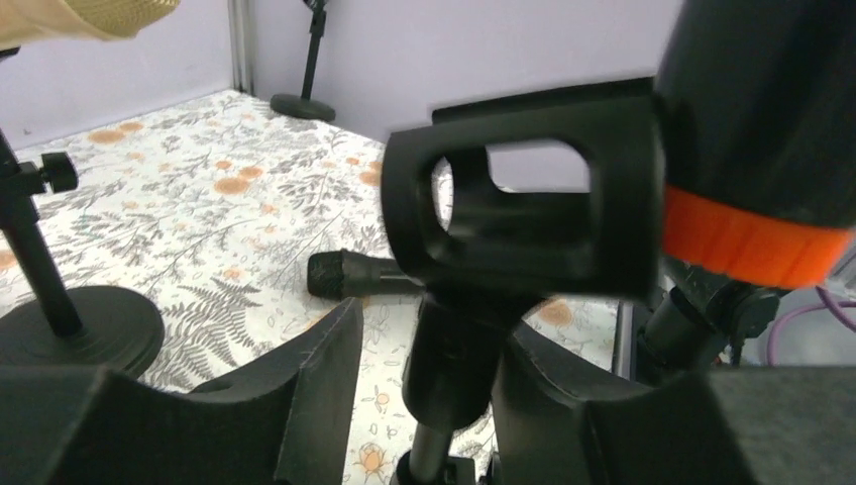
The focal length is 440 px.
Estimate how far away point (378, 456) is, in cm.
29.8
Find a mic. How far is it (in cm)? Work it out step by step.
Position in the image: (346, 273)
Endpoints: (362, 254), (365, 295)
Size in pixels = √((365 − 362)² + (295 − 254)²) = 41 px
True size ≈ 3.6 cm
Depth = focal length × true size ÷ size in pixels = 440 × 3.6 ÷ 41 = 38.6 cm
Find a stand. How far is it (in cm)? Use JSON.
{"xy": [290, 105], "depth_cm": 72.5}
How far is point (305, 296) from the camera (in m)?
0.405
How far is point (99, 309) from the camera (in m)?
0.331
